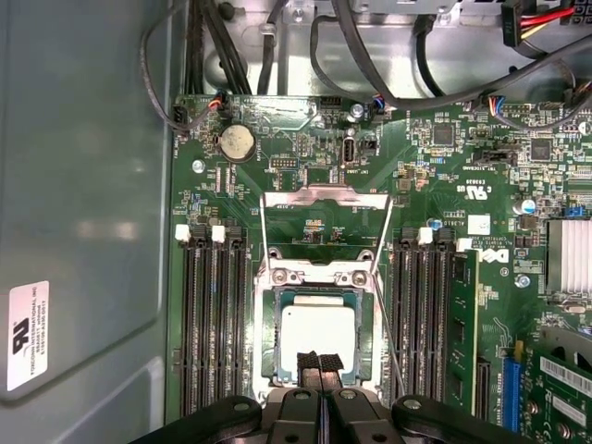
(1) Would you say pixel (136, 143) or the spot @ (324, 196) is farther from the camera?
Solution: spot @ (324, 196)
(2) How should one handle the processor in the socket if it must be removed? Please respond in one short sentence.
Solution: Disconnect the power, ground yourself against static, and lift the processor by its edges without touching its contacts or the socket pins.
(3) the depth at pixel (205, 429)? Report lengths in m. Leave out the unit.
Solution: 0.090
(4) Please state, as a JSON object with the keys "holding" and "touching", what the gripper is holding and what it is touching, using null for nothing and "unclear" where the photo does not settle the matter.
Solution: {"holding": null, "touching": "unclear"}
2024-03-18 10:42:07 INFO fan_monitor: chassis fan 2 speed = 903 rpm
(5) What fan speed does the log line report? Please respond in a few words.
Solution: 903 rpm
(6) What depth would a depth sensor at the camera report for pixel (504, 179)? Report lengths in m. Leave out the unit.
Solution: 0.217
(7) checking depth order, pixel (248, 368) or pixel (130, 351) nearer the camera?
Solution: pixel (130, 351)
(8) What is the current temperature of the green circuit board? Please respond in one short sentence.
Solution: The temperature of the circuit board cannot be determined from the photo.
